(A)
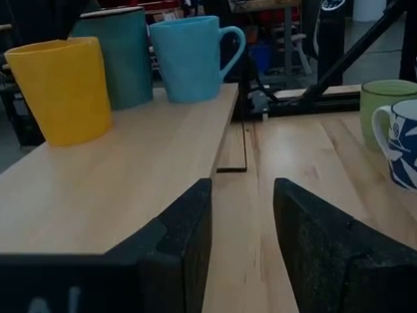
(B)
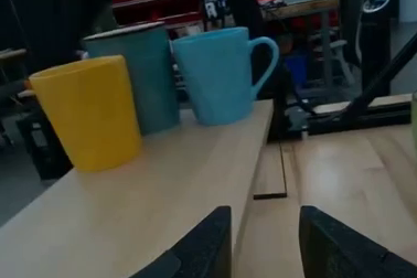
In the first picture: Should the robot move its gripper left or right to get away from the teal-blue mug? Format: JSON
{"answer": "right"}
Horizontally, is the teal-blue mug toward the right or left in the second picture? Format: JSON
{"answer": "left"}
